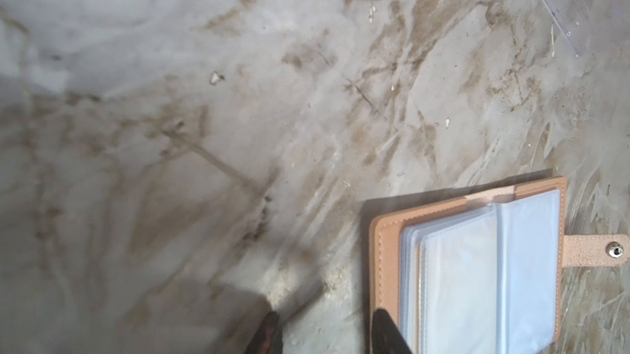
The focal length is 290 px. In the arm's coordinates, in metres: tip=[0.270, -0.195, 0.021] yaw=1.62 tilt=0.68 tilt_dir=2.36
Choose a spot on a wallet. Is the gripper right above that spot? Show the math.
Wallet: at (469, 258)
Where the gripper would land: (313, 312)
Error right in the picture ≈ 0.071 m
Error up in the picture ≈ 0.010 m
Picture right, in the arm's axes = (cos(yaw), sin(yaw)) = (cos(1.62), sin(1.62)) = (-0.049, 0.999)
Picture up, in the arm's axes = (-sin(yaw), cos(yaw)) = (-0.999, -0.049)
Move = error right × picture right + error up × picture up = 0.071 × (-0.049, 0.999) + 0.010 × (-0.999, -0.049) = (-0.013, 0.070) m
New position = tip + move = (0.270, -0.195) + (-0.013, 0.070) = (0.257, -0.125) m
Length of the move = √((-0.013)² + 0.070²) = 0.071 m
Lined up (within 0.02 m)? 0.071 ≥ 0.02, so no
